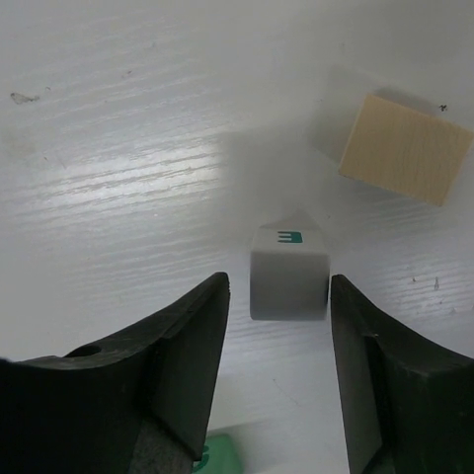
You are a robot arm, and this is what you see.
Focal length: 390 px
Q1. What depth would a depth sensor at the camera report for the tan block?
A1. 14.1 centimeters

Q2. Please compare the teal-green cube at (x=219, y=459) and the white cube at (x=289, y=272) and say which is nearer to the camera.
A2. the white cube

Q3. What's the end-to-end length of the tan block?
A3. 4.3 centimeters

